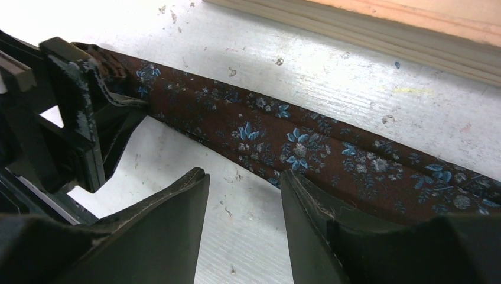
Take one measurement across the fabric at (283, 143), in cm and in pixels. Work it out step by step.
Real size ≈ 5.3 cm
Endpoints: (270, 182), (296, 106)
Apparent size = √((296 - 270)² + (182 - 106)²) = 80 px
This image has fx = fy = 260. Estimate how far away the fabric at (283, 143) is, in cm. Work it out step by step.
Depth = focal length · real size / apparent size = 260 · 5.3 / 80 = 17.2 cm
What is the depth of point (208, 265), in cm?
20.3
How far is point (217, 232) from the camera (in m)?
0.199
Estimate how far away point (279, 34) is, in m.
0.175
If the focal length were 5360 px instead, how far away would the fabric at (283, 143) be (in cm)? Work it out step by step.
Depth = focal length · real size / apparent size = 5360 · 5.3 / 80 = 355.1 cm
